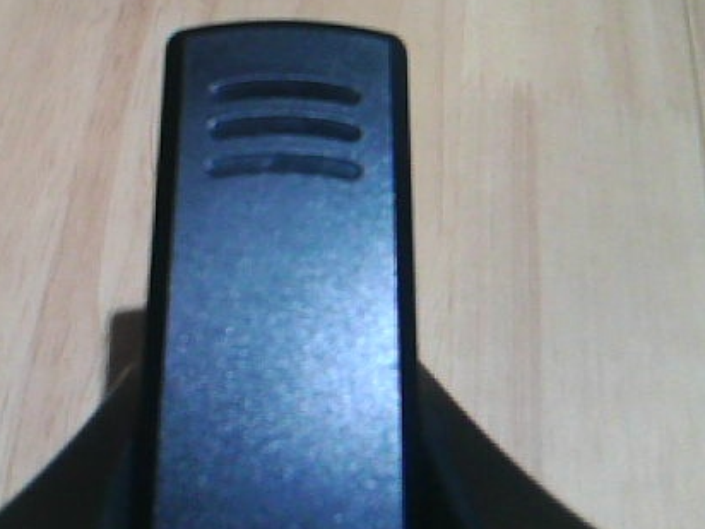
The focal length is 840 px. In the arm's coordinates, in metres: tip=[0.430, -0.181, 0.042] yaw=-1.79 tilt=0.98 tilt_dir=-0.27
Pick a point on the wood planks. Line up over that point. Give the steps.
Wood planks: pixel (572, 178)
Where the gripper would land: (276, 421)
Offset right in the image ≈ 0.085 m
Offset up in the image ≈ 0.089 m
Image right, in the arm's axes = (cos(yaw), sin(yaw)) = (cos(-1.79), sin(-1.79)) = (-0.217, -0.976)
Image up, in the arm's axes = (-sin(yaw), cos(yaw)) = (0.976, -0.217)
Move = offset right · image right + offset up · image up = 0.085 · (-0.217, -0.976) + 0.089 · (0.976, -0.217) = (0.068, -0.102) m
Goal = tip + move = (0.430, -0.181) + (0.068, -0.102) = (0.498, -0.283) m
Length of the move = √(0.068² + (-0.102)²) = 0.123 m
Lined up to begin with (within 0.02 m)? 0.123 ≥ 0.02, so no
